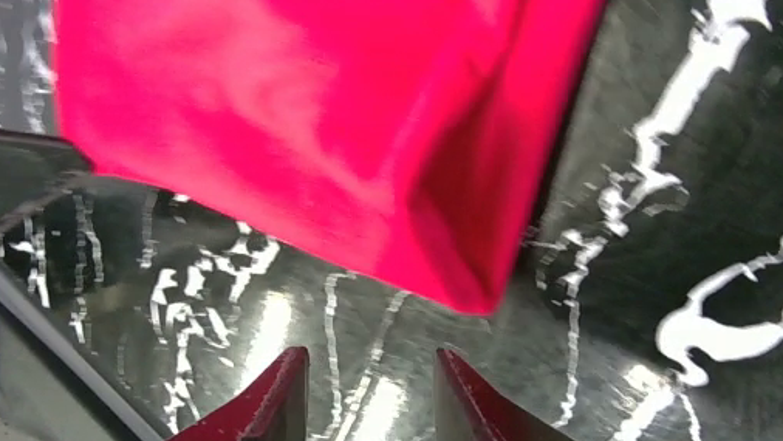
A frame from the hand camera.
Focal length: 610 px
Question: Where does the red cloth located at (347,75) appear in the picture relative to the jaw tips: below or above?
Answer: Above.

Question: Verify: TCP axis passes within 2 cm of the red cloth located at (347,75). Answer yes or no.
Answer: No.

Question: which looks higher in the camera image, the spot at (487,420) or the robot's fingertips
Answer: The robot's fingertips.

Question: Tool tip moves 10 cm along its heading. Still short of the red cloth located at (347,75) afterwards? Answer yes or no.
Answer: No.

